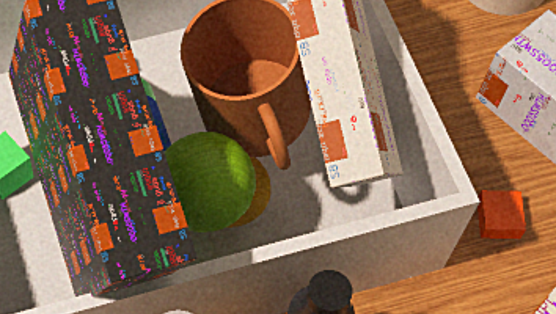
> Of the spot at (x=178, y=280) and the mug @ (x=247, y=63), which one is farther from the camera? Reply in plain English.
The mug @ (x=247, y=63) lies farther out.
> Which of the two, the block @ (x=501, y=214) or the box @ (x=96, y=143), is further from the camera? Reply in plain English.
Looks like the block.
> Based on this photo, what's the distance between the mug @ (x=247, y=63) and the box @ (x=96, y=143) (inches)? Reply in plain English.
Straight line: 9.8 inches.
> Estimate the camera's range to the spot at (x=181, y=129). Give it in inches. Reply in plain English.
The depth is 39.3 inches.
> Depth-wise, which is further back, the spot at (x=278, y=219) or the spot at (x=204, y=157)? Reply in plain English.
That's the spot at (x=278, y=219).
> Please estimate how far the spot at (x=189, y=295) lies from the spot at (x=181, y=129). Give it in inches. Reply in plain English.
It's about 8.4 inches.
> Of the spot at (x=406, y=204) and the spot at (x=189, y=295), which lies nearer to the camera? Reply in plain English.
Going with the spot at (x=189, y=295).
